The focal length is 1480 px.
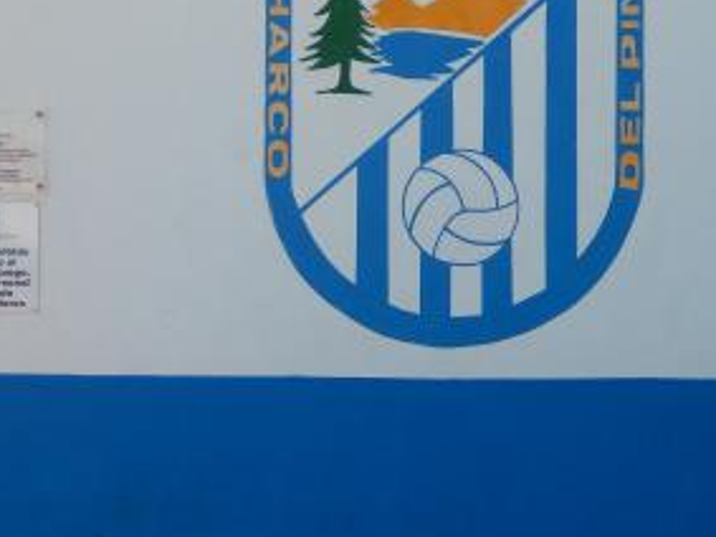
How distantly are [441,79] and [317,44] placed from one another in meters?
0.56

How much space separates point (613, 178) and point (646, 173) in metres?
0.14

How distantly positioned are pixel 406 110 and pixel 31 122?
165 centimetres

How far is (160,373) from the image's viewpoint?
21.3 feet

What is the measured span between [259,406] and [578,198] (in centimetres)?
165

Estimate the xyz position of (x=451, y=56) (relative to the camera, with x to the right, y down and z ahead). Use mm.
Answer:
(407, -916, 6349)

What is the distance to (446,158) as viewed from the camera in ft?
20.8

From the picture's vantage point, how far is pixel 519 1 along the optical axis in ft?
20.7

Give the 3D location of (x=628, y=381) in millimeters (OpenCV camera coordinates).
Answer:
(1163, 481, 6359)

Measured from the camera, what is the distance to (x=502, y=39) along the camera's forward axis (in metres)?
6.32

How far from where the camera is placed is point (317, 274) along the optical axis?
643 cm

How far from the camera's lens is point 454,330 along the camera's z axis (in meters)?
6.37

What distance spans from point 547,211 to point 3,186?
2385 mm

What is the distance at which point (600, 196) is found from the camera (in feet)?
20.7

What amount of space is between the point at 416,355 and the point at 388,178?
2.54 feet

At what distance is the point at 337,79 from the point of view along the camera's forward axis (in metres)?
6.38

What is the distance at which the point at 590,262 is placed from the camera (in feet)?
20.8

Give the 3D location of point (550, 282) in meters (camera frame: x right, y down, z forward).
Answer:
(0.83, 0.06, 6.34)
